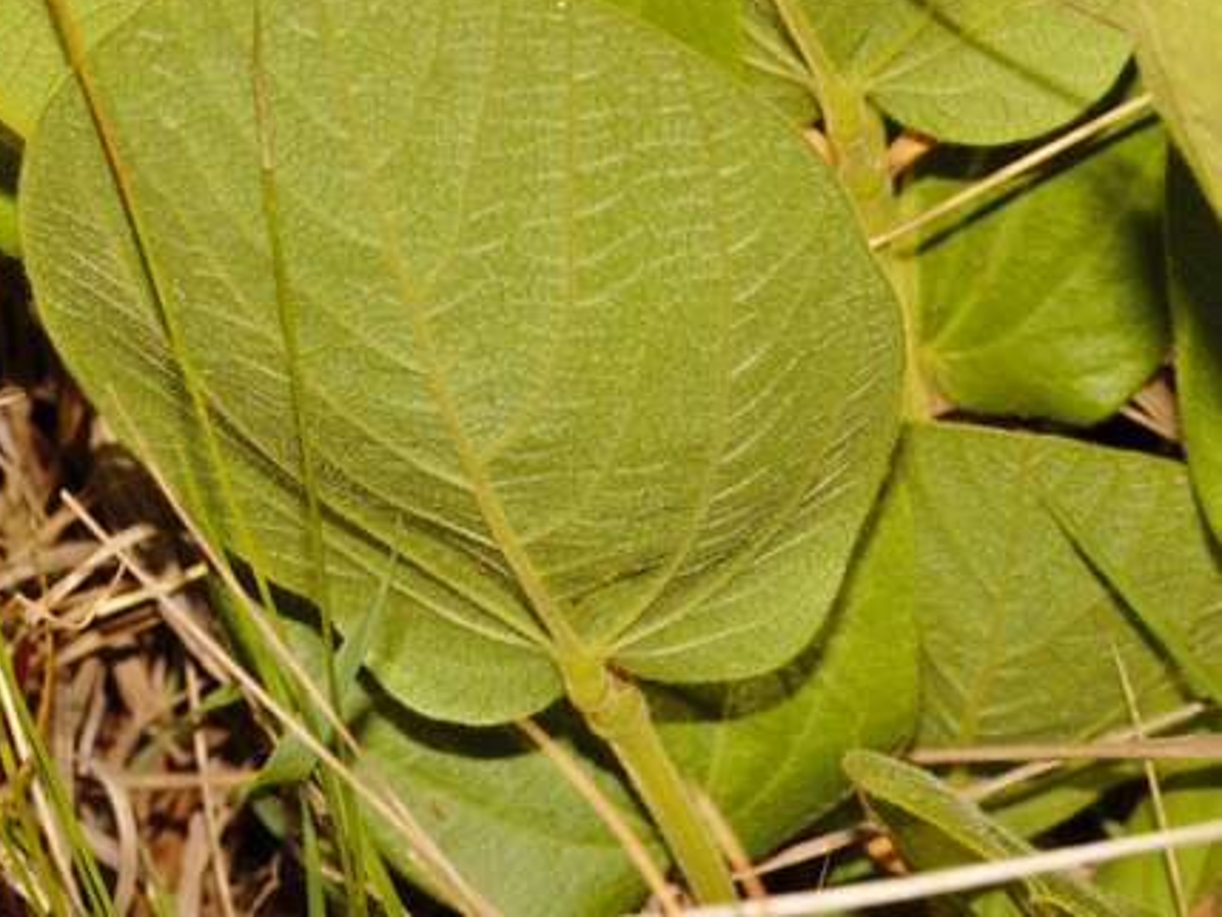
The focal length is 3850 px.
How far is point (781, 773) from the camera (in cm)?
39.3
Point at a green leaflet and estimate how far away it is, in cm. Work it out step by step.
Position in the image: (477, 311)
Edge pixels: (92, 64), (844, 551)
Size in the image = √((844 − 92)² + (551 − 64)²) = 896 px
Actual size ≈ 7.9 cm
Distance from the camera = focal length × actual size ÷ size in the image = 3850 × 7.9 ÷ 896 = 33.9 cm
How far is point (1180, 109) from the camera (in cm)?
31.2
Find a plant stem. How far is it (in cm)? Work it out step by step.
Position in the image: (875, 217)
Edge pixels: (836, 78), (930, 417)
Size in the image = √((930 − 836)² + (417 − 78)²) = 352 px
Actual size ≈ 3.6 cm
Distance from the camera = focal length × actual size ÷ size in the image = 3850 × 3.6 ÷ 352 = 39.4 cm
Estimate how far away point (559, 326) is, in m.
0.34
